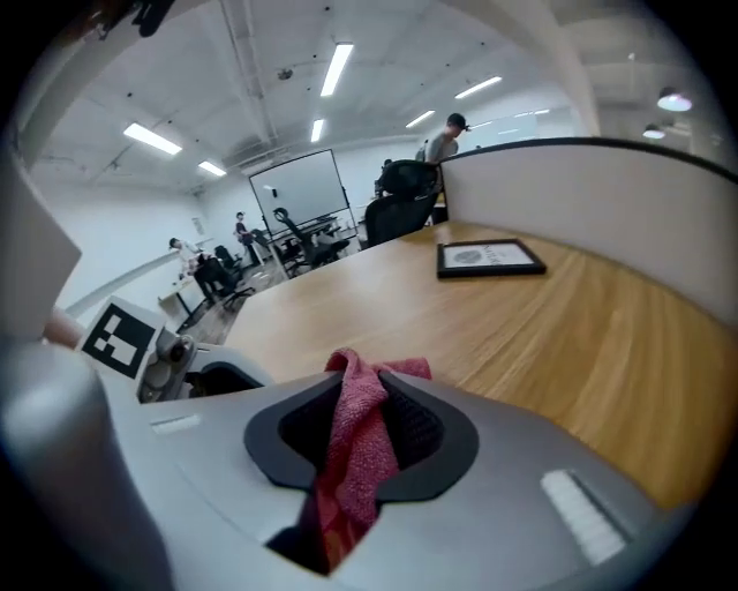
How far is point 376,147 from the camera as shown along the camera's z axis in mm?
4628

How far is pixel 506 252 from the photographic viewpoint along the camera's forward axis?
0.31 meters

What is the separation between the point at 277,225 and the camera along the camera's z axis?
2.29 meters

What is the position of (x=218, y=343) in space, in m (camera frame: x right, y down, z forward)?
(-1.925, 0.695, 1.787)

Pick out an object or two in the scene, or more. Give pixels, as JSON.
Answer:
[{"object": "cloth", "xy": [359, 444]}]

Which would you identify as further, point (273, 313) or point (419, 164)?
point (419, 164)

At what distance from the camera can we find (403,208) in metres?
0.76

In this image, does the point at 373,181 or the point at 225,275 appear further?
the point at 373,181

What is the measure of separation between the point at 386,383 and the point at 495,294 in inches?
9.50

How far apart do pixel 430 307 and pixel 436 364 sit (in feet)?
0.33

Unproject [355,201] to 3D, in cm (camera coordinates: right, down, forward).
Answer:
(-39.0, -280.2, 519.1)

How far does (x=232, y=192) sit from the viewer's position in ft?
13.34

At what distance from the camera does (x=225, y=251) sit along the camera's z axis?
15.471ft

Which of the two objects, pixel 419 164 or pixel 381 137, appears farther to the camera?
pixel 381 137

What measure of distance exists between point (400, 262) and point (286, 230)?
2.48 m

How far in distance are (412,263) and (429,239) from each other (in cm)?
18.0

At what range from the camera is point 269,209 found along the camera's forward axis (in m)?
2.17

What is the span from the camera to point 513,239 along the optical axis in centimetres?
34.4
